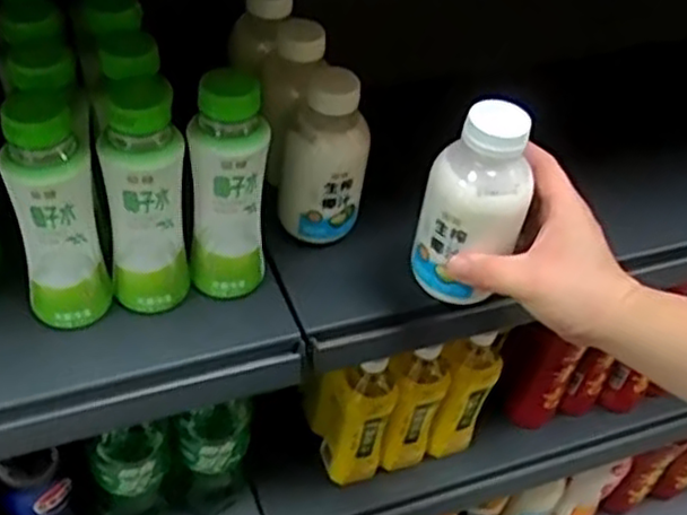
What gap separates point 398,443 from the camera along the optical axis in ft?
2.98

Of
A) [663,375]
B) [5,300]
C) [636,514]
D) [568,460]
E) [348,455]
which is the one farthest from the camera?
[636,514]

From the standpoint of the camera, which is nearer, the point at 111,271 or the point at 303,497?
the point at 111,271

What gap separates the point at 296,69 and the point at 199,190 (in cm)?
14.4

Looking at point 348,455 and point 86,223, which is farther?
point 348,455

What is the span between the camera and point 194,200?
554 millimetres

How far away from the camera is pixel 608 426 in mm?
1038

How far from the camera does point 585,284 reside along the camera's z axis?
0.52 metres

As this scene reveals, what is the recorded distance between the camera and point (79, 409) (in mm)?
567

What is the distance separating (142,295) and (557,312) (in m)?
0.29

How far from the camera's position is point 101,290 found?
569 mm

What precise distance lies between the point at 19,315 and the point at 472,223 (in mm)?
333

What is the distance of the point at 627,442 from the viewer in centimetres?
103.7

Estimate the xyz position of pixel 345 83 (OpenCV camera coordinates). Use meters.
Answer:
(0.001, -0.130, 0.585)

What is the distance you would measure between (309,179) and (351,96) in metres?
0.07

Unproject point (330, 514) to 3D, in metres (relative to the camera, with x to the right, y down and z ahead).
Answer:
(-0.016, 0.305, 0.931)

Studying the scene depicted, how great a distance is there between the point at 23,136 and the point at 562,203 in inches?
13.65

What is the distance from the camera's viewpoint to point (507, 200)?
0.51 m

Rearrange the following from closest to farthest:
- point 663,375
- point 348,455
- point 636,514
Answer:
point 663,375 → point 348,455 → point 636,514

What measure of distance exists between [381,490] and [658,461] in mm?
568

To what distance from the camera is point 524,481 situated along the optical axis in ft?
3.37

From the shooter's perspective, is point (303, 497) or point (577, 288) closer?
point (577, 288)

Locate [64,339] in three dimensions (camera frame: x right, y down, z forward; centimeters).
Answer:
(-20.6, 6.1, 57.2)
